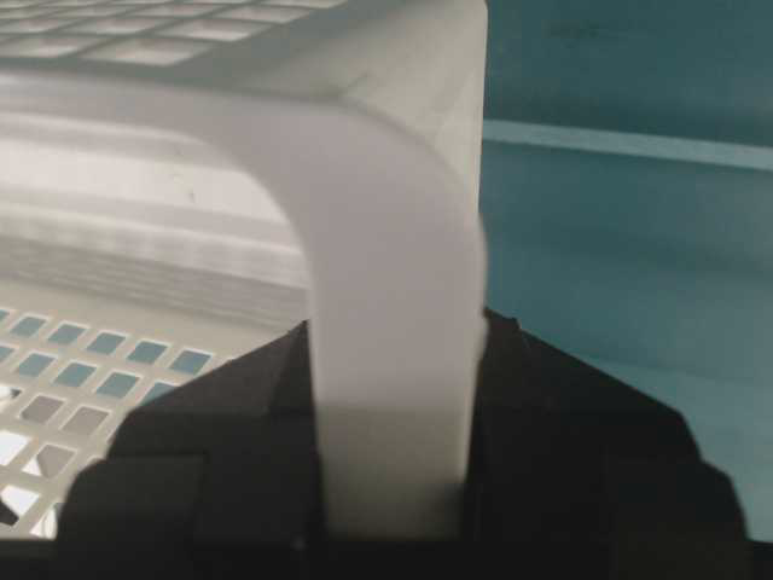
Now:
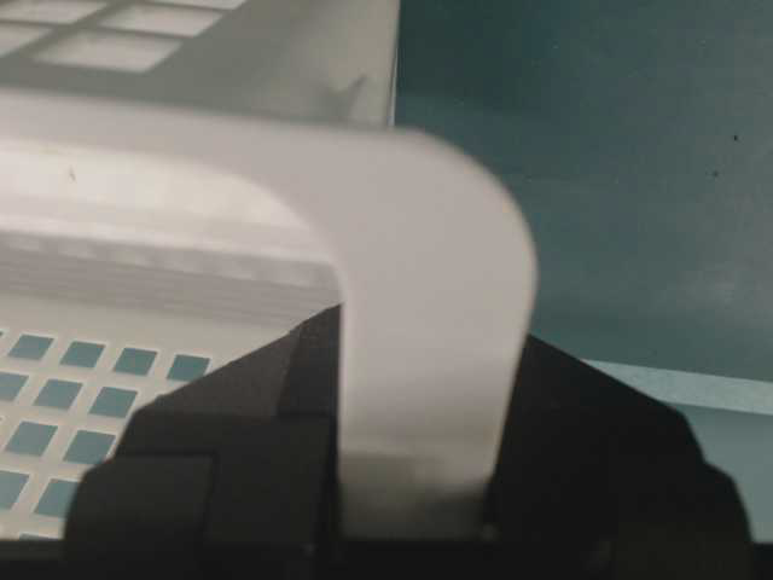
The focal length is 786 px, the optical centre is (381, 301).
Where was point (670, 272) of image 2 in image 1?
[674, 85]
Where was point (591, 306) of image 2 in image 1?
[636, 106]
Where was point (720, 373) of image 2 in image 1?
[706, 145]
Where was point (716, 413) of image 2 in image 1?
[708, 171]
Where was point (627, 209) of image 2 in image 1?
[650, 51]
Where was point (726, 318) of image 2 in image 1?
[705, 110]
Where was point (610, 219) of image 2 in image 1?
[642, 57]
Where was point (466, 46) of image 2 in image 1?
out of view
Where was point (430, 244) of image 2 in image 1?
out of view
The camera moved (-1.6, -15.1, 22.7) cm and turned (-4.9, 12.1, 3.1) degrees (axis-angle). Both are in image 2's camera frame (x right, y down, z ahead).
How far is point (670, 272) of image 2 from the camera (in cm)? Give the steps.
Same point in image 1: (674, 85)
Lens distortion: small
With the camera's turn undone = (674, 85) rotated by (4.9, -12.1, -3.1) degrees = (488, 13)
Shift in y = 13 - 272 = -259 px
Pixels from centre = 13 - 301 = -288 px
Depth = (focal length * move down - pixels from centre * move ahead) / shift = (786 * (-15.1) - (-288) * 22.7) / (-259) = (-11868.6 - (-6537.6)) / (-259) = -5331 / (-259) = 20.6 cm
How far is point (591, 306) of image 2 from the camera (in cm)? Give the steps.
Same point in image 1: (636, 106)
Lens distortion: small
With the camera's turn undone = (636, 106) rotated by (4.9, -12.1, -3.1) degrees = (454, 34)
Shift in y = 34 - 306 = -272 px
Pixels from centre = 34 - 301 = -267 px
Depth = (focal length * move down - pixels from centre * move ahead) / shift = (786 * (-15.1) - (-267) * 22.7) / (-272) = (-11868.6 - (-6060.9)) / (-272) = -5807.7 / (-272) = 21.4 cm
